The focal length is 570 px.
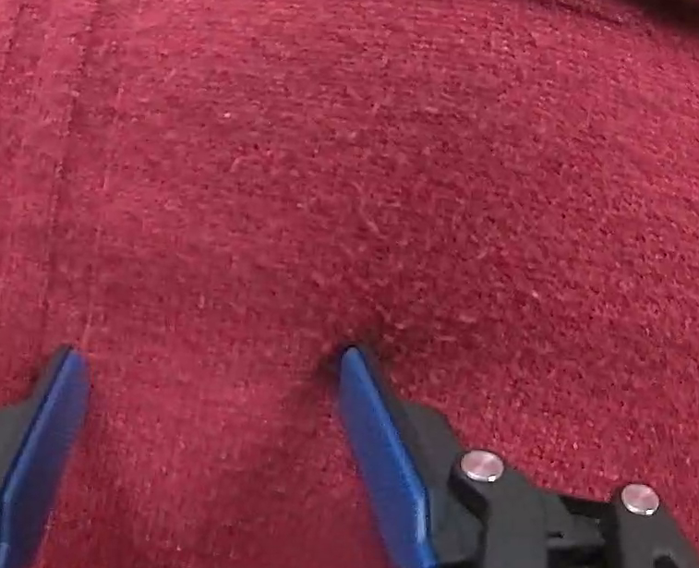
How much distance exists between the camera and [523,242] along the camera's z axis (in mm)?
107

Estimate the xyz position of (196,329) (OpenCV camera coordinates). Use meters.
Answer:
(-0.030, 0.009, 0.108)

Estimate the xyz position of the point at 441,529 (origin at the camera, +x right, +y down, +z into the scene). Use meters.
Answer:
(0.014, 0.035, 0.075)

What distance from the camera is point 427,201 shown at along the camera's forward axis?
109mm

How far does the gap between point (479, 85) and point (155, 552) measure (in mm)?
121

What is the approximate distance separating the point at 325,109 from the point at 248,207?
25mm

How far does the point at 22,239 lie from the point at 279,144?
0.060 meters

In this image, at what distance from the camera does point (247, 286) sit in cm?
11.0

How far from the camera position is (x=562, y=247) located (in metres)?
0.106

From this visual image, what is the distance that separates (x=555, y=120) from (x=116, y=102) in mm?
92

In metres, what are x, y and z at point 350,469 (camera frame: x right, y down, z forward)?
(0.001, 0.038, 0.112)

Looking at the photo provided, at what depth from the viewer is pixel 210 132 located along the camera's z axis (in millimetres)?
109

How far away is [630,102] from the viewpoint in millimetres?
105

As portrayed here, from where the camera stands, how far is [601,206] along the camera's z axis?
0.342 feet

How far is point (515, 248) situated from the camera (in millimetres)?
108

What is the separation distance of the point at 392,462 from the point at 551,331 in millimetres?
41

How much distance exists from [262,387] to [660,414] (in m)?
0.081

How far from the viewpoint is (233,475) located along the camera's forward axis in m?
0.111
